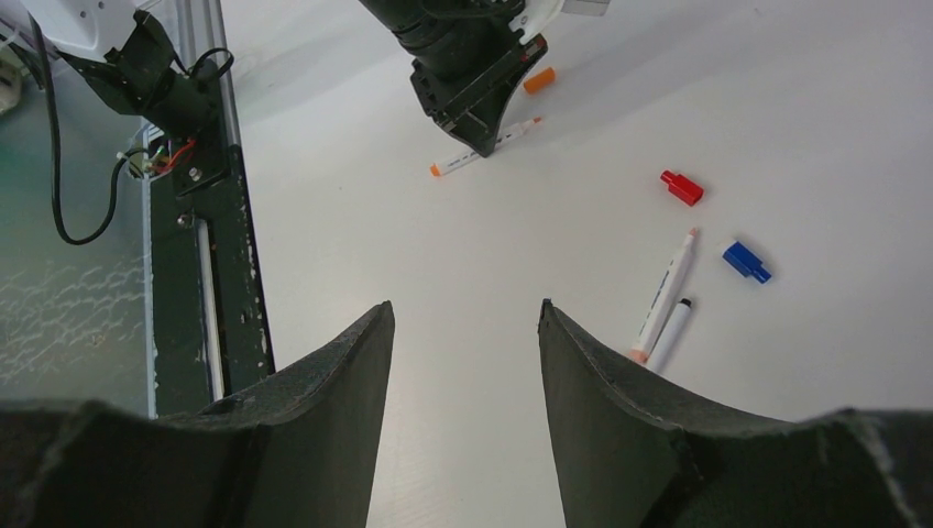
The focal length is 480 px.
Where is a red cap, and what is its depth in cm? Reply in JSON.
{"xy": [684, 189], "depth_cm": 36.7}
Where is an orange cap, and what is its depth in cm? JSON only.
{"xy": [542, 79], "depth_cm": 45.2}
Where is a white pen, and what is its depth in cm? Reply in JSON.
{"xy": [671, 279], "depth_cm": 34.7}
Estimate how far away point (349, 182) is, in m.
0.48
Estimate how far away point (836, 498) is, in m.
0.04
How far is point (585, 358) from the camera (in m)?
0.10
